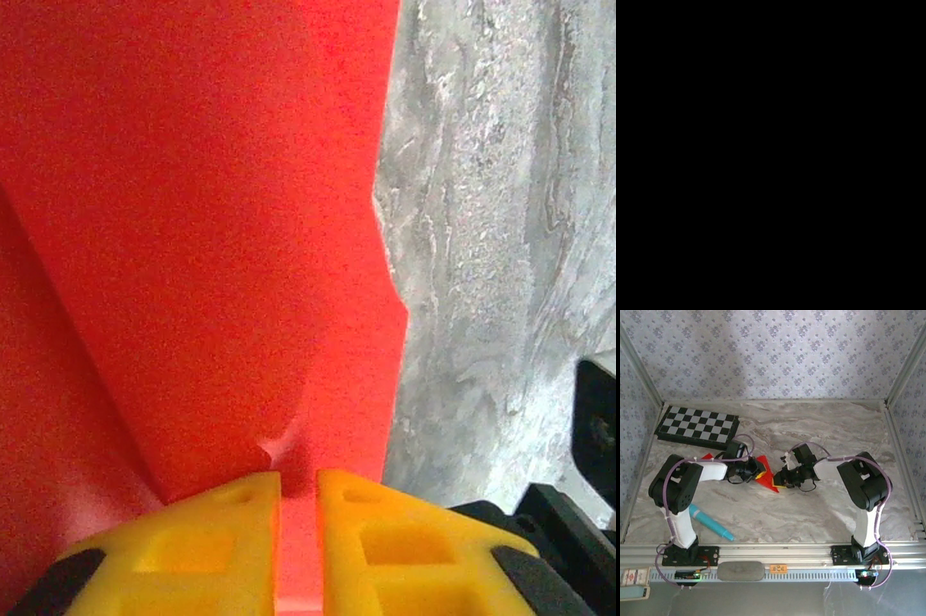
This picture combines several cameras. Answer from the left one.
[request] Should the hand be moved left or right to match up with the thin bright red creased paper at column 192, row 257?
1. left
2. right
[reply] 1.
